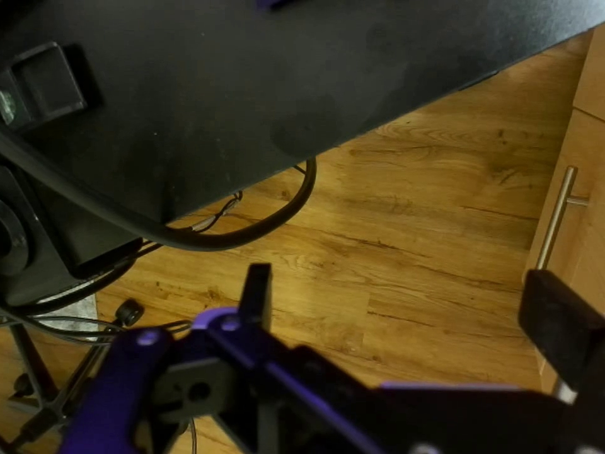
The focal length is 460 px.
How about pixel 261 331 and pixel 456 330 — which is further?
pixel 456 330

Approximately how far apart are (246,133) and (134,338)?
0.134m

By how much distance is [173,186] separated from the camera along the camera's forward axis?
0.251m

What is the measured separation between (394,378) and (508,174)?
0.548 meters

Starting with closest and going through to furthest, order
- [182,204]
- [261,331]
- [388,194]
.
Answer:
[261,331]
[182,204]
[388,194]

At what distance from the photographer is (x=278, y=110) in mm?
213

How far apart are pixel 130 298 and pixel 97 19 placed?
1.195 metres

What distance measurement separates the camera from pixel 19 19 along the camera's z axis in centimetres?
24.6

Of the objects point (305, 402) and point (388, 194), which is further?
point (388, 194)

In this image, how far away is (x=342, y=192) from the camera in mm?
987

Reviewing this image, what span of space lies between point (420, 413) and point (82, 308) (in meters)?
1.488

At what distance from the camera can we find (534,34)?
0.553 feet

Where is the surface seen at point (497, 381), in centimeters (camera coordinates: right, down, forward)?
(43.3, 34.2, 101.4)

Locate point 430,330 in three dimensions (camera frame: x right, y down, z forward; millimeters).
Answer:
(287, 233, 1029)

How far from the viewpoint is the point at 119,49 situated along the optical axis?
23.3cm

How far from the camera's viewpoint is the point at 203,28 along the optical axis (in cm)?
21.3

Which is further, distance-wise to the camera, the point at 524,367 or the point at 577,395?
the point at 524,367

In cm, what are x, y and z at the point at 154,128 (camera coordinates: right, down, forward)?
(-7.6, -5.1, 24.2)

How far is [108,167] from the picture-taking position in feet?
0.860

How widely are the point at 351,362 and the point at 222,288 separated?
1.225ft

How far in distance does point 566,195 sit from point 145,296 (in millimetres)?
1083

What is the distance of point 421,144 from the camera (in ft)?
2.942

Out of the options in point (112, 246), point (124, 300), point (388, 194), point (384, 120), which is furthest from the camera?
point (124, 300)
